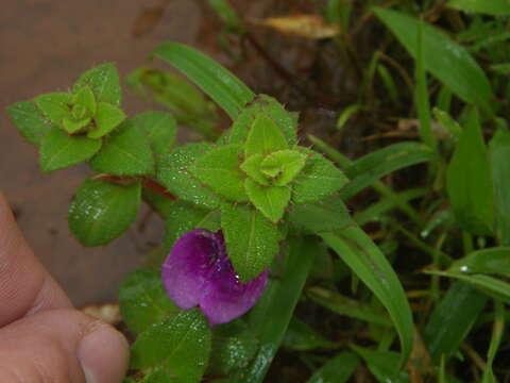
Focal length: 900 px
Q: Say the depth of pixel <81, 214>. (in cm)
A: 25.3cm
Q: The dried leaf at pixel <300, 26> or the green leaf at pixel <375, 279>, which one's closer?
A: The green leaf
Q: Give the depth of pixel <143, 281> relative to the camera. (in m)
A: 0.266m
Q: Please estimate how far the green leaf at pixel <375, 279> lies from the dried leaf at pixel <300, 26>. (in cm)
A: 11.7cm
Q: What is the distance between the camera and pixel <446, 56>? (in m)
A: 0.308m
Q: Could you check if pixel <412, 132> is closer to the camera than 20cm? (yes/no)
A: No
